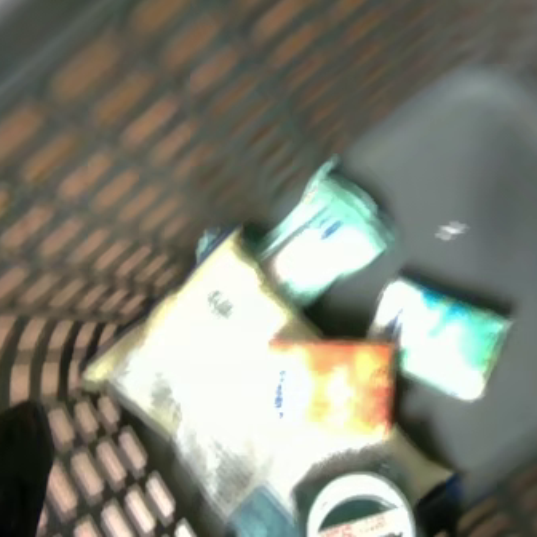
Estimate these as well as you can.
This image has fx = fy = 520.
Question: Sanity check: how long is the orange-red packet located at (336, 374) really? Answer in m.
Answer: approximately 0.07m

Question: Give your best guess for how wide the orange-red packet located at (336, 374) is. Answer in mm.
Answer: approximately 50mm

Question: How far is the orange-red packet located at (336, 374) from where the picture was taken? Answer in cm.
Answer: approximately 29cm

